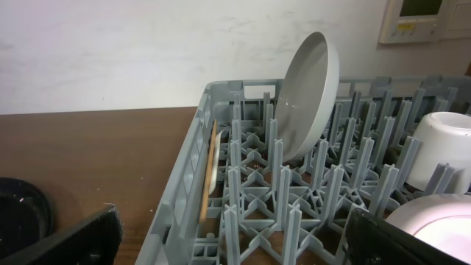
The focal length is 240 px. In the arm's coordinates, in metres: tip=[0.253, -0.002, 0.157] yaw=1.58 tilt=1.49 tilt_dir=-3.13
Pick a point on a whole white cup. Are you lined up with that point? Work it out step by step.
Whole white cup: at (442, 132)
Spot straight below the gripper: below the image
Offset right in the image ~ 0.229 m
Offset up in the image ~ 0.166 m
Image right, in the arm's axes = (cos(yaw), sin(yaw)) = (cos(1.58), sin(1.58)) = (-0.009, 1.000)
Image up, in the arm's axes = (-sin(yaw), cos(yaw)) = (-1.000, -0.009)
Move = offset right * image right + offset up * image up = 0.229 * (-0.009, 1.000) + 0.166 * (-1.000, -0.009) = (-0.168, 0.228) m
Target = tip + move = (0.253, -0.002) + (-0.168, 0.228) = (0.085, 0.226) m
Distance to move = sqrt((-0.168)**2 + 0.228**2) = 0.283 m
Lined up (within 0.02 m)? 0.283 >= 0.02, so no
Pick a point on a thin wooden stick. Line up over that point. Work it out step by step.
Thin wooden stick: at (203, 212)
Spot straight below the gripper: below the image
Offset right in the image ~ -0.043 m
Offset up in the image ~ 0.129 m
Image right, in the arm's axes = (cos(yaw), sin(yaw)) = (cos(1.58), sin(1.58)) = (-0.009, 1.000)
Image up, in the arm's axes = (-sin(yaw), cos(yaw)) = (-1.000, -0.009)
Move = offset right * image right + offset up * image up = -0.043 * (-0.009, 1.000) + 0.129 * (-1.000, -0.009) = (-0.129, -0.044) m
Target = tip + move = (0.253, -0.002) + (-0.129, -0.044) = (0.124, -0.046) m
Distance to move = sqrt((-0.129)**2 + (-0.044)**2) = 0.136 m
Already lined up (within 0.02 m)? 0.136 >= 0.02, so no
